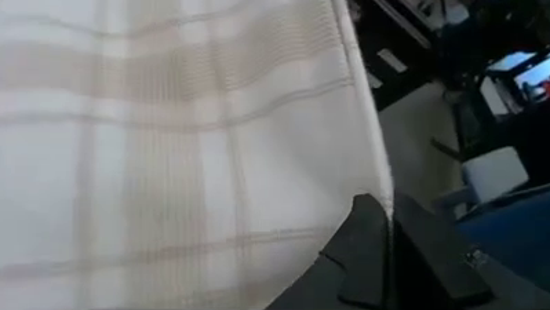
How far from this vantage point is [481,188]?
0.978 m

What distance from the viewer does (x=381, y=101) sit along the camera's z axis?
0.649 meters

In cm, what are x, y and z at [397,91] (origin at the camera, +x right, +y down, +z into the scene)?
(18.0, -9.3, 63.2)

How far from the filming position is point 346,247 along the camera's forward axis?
0.075 metres

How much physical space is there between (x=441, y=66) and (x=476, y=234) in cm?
30.1

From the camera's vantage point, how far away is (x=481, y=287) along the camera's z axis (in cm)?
5.9

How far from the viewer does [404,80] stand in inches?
24.18

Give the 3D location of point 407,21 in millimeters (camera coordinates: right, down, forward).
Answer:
(173, -175, 561)

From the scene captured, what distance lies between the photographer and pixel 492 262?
66 millimetres

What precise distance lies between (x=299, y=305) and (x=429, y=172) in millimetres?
2233

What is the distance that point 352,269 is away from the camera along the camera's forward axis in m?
0.067

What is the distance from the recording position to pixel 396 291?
0.290 feet
